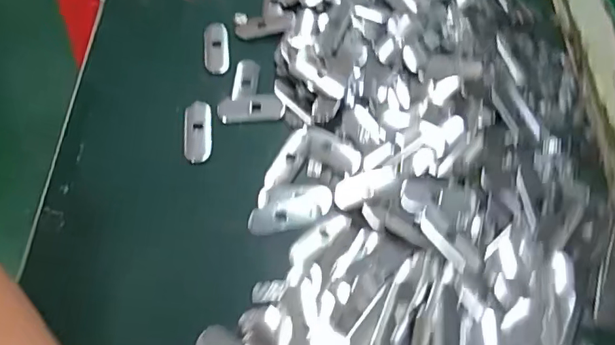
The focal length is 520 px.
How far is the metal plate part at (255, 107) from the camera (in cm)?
40.5
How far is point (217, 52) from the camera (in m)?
0.431
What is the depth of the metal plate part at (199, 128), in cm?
39.0
